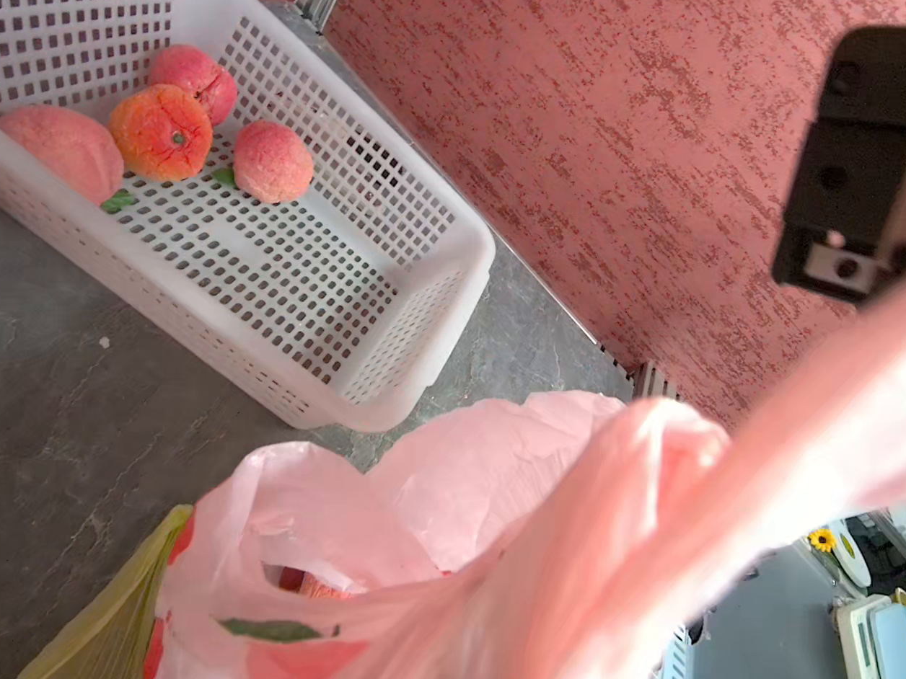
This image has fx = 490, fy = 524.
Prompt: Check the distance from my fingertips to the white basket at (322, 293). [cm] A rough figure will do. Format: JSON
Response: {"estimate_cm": 40}

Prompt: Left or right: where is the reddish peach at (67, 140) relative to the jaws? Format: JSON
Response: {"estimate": "left"}

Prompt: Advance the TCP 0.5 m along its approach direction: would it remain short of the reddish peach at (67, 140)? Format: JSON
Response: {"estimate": false}

